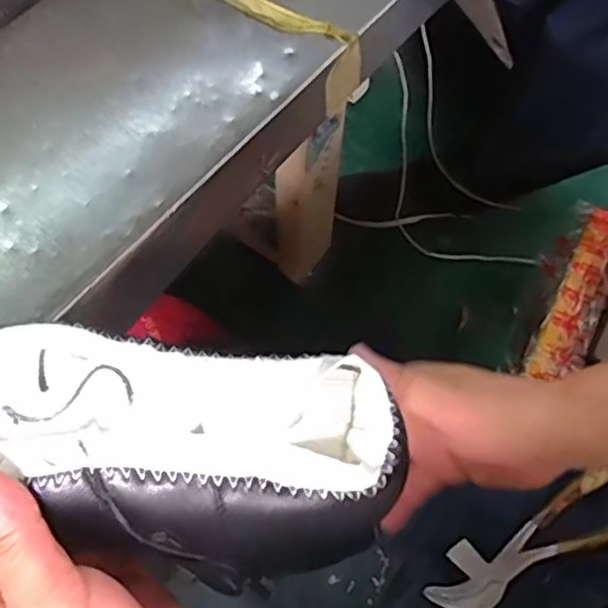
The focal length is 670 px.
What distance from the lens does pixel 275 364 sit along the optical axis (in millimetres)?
291

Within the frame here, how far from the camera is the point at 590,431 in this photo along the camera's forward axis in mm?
349

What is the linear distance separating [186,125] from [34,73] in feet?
0.406

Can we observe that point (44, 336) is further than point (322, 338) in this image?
No

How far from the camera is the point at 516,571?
0.466 m

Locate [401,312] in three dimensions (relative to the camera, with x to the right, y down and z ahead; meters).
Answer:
(0.161, 0.014, 1.140)

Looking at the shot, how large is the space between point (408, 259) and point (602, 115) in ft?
1.247

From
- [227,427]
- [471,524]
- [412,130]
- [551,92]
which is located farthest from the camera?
[412,130]

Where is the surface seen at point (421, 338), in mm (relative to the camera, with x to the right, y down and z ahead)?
(193, 56, 1133)

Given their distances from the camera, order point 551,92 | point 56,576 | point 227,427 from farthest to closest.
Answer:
point 551,92
point 227,427
point 56,576

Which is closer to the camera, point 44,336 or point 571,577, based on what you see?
point 44,336

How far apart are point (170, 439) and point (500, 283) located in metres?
0.939

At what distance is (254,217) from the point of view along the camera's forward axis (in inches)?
44.02

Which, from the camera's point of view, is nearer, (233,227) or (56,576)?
(56,576)

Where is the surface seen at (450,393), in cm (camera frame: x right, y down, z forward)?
(7.3, 4.5, 34.3)

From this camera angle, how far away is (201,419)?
271 mm

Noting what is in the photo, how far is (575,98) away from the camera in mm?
862

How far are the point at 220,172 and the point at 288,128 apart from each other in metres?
0.067

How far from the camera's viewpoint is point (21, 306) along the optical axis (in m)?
0.403

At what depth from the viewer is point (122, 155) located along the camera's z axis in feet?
1.492

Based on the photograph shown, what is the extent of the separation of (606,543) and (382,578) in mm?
156

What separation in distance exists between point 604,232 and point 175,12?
469 millimetres

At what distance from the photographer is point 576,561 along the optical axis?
1.509 ft
